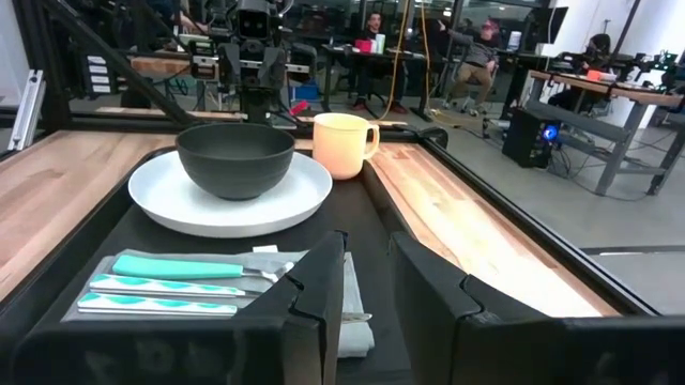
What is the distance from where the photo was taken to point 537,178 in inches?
123.22

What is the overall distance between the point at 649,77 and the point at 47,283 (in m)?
4.43

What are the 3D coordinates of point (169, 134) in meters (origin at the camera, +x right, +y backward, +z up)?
(-0.343, -0.695, 0.117)

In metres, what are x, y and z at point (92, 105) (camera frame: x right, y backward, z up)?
(-0.545, -0.756, 0.192)

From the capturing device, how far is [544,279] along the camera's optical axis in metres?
0.39

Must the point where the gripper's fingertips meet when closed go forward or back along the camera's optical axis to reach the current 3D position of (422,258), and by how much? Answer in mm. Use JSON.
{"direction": "back", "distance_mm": 24}

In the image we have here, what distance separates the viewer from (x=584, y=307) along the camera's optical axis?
35.9 cm

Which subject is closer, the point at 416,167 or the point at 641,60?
the point at 416,167

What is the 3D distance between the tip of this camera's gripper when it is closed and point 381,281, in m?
0.26

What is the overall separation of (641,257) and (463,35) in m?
3.22

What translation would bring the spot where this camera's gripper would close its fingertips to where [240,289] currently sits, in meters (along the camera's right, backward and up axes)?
(-0.099, -0.198, -0.067)

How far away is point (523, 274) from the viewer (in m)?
0.40

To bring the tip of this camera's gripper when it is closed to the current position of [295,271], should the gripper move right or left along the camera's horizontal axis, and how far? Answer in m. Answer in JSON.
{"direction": "left", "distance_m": 0.020}

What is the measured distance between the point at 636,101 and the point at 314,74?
3234mm

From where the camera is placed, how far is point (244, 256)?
345 millimetres

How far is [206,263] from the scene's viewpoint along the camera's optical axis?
32.6cm

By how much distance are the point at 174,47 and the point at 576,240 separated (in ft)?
8.60

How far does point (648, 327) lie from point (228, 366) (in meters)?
0.04

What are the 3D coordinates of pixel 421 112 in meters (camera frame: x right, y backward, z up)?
(1.108, -4.798, 1.102)

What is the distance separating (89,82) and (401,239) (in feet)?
6.55

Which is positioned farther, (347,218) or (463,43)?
(463,43)

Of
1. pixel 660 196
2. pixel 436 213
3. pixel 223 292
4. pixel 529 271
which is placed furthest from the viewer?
pixel 660 196

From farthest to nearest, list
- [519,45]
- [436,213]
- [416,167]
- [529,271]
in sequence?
[519,45], [416,167], [436,213], [529,271]

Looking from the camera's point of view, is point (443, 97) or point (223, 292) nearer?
point (223, 292)

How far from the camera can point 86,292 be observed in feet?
0.92

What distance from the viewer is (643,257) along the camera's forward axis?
2.09m

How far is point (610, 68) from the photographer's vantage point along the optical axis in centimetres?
334.3
